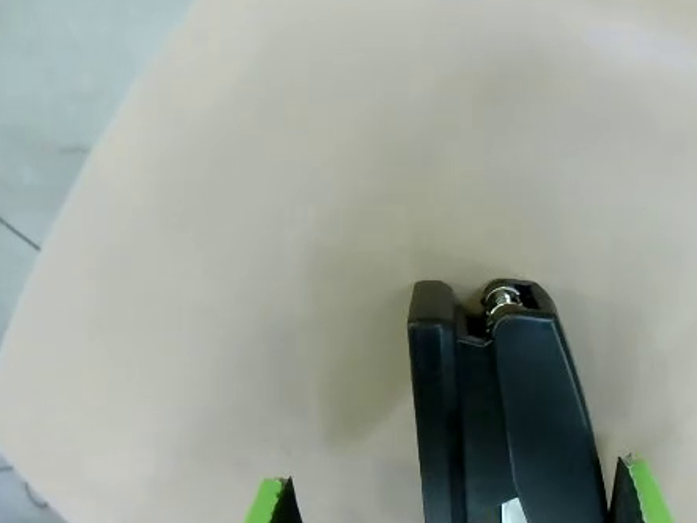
Measured from the camera, the point at (625, 419) is 14.1 centimetres away.
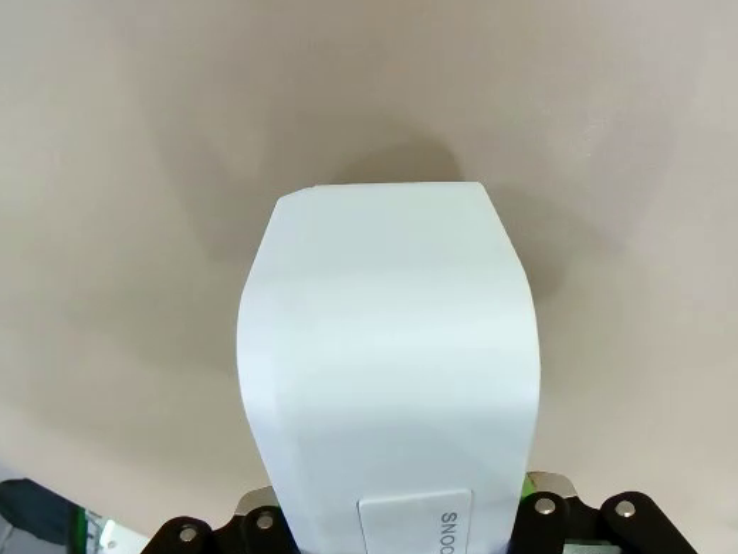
Measured from the camera, the box at (392, 372) is 7.0 centimetres away.
